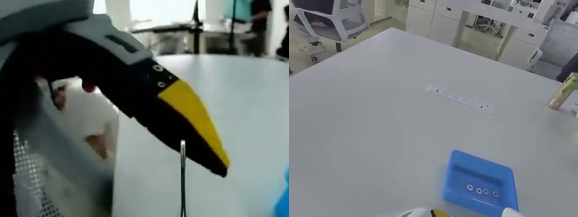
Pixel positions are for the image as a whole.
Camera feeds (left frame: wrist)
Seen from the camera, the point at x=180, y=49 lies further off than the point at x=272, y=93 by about 71 in.
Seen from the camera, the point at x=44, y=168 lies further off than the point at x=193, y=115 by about 2 in.
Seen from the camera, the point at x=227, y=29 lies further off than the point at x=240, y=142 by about 68 in.
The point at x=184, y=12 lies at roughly 137 in from the camera.
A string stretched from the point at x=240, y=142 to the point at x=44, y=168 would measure 9 in.
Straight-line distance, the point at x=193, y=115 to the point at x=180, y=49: 87 in.
